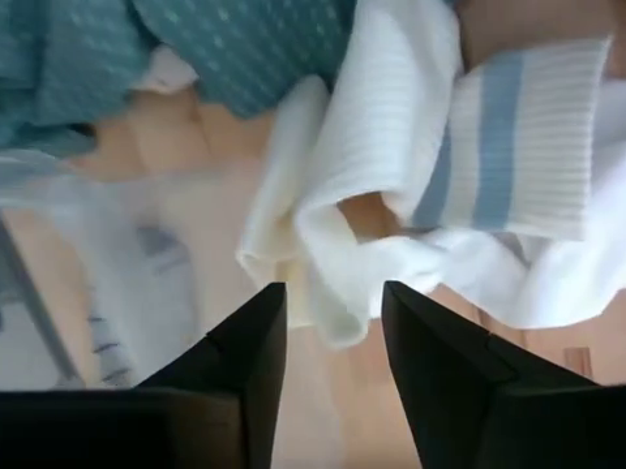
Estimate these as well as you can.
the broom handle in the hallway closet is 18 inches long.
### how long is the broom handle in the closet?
18 inches

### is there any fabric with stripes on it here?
yes, there is

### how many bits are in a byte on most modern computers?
eight bits

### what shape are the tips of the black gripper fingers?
narrow and tapered

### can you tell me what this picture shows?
a black two-fingered gripper is over some crumpled white and teal fabric on a wooden-looking surface, with some see-through plastic off to the left.

### Distance of the surface at (527, 336) relative to the white cloth located at (461, 170)? (Unit: metres)
0.113 meters

